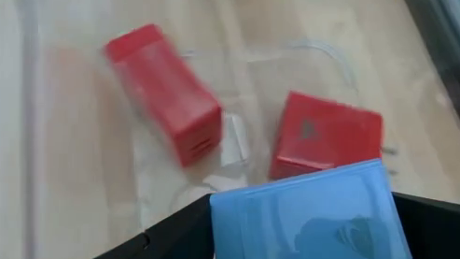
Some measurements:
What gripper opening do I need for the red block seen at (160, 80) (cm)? around 2.6 cm
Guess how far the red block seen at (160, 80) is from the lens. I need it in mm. around 134 mm
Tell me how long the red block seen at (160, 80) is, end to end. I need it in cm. around 6.8 cm
